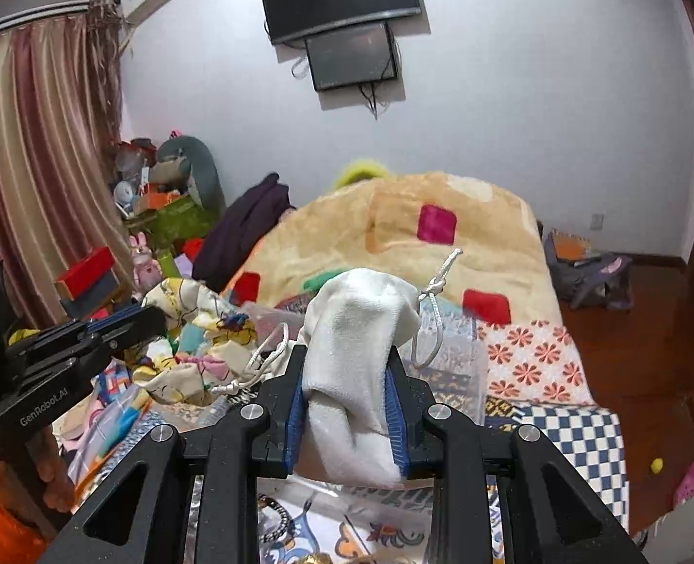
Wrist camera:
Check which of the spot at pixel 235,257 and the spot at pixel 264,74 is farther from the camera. The spot at pixel 264,74
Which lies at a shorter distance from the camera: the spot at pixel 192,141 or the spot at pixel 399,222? The spot at pixel 399,222
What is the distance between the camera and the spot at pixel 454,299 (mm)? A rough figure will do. About 501 mm
